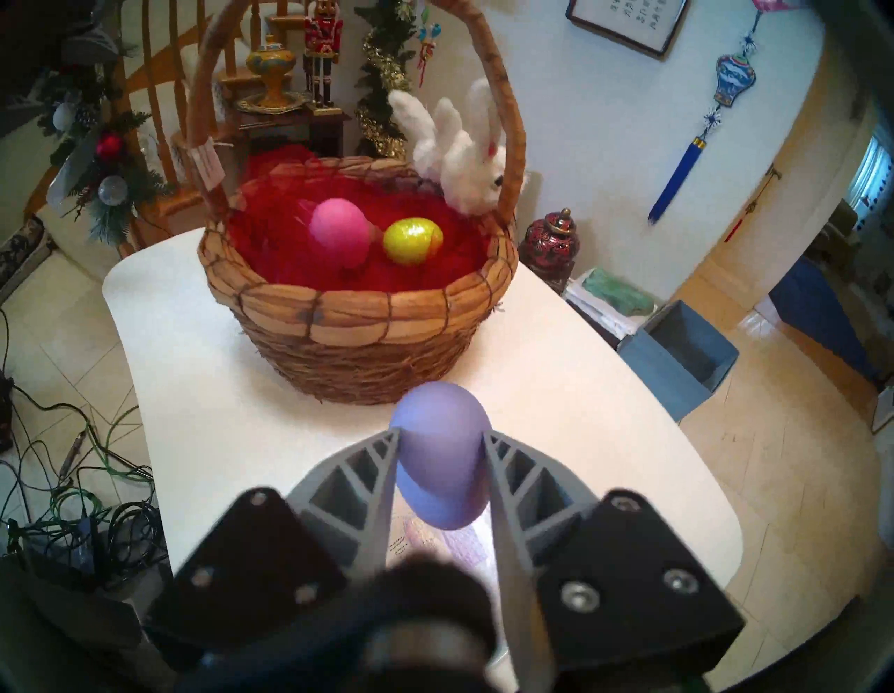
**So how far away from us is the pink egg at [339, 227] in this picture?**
approx. 211 millimeters

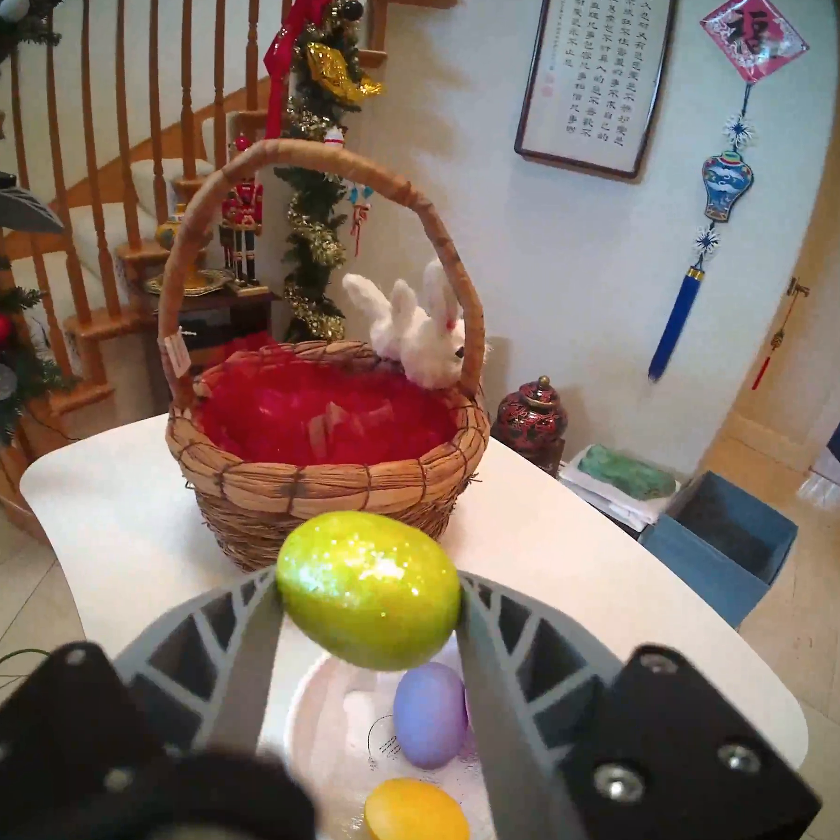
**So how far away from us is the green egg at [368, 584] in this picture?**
approx. 93 millimeters

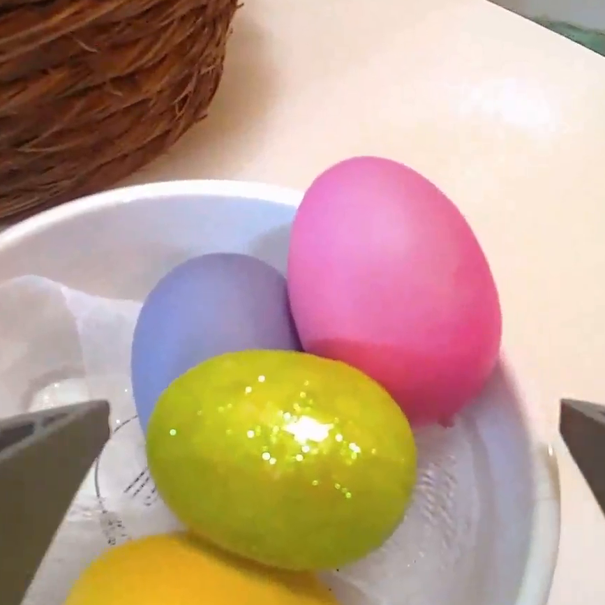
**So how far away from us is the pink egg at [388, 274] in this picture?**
approx. 125 millimeters

